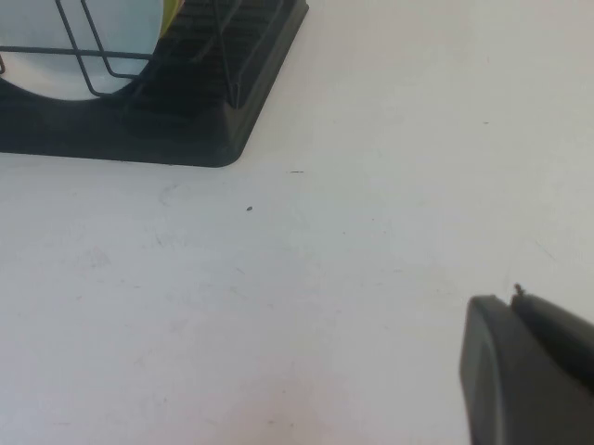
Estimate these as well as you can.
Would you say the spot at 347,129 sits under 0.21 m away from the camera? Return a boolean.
false
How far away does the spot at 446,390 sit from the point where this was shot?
approx. 0.252 m
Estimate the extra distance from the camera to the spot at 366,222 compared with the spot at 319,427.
approx. 0.097 m
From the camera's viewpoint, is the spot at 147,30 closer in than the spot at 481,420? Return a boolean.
false
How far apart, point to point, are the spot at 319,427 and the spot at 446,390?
approx. 0.059 m
